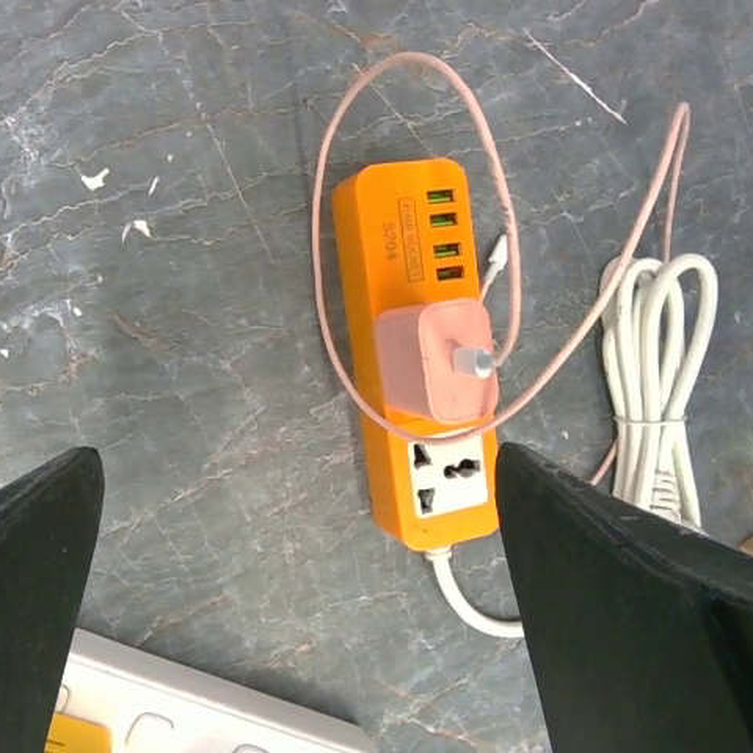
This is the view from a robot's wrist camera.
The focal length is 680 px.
Operator: Need the left-right offset of the orange power strip seen at [408, 254] wrt the fingertips.
Robot: 44 millimeters to the right.
Operator: Forward gap along the gripper's pointing direction between gripper tips and the orange power strip seen at [408, 254]?
Robot: Roughly 131 millimeters.
